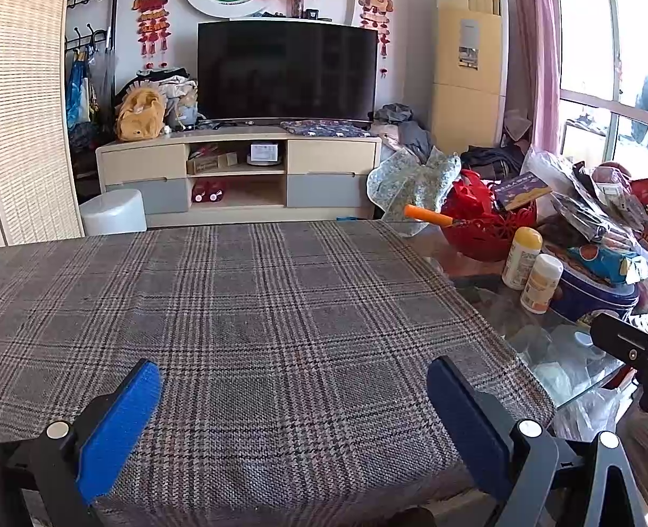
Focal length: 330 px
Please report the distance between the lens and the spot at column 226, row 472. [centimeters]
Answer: 21.4 cm
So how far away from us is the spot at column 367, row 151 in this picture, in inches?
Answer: 64.2 in
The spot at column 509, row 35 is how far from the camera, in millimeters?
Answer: 1491 mm
